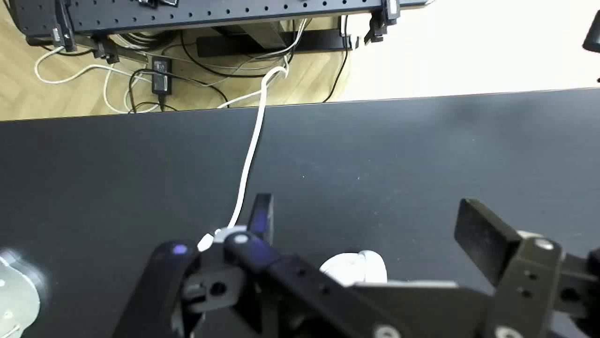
At which pixel can you see the black table, and how far away, in centimetres? Format: JSON
Answer:
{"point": [421, 155], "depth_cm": 60.1}
Compare the depth of the point at [481, 54] and the point at [481, 125]. Which is farther? Format: JSON
Answer:
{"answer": "point at [481, 54]"}
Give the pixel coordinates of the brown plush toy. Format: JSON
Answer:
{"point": null}
Quick one: the point at [505, 137] nearer the lens than the point at [495, 315]? Format: JSON
Answer:
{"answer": false}
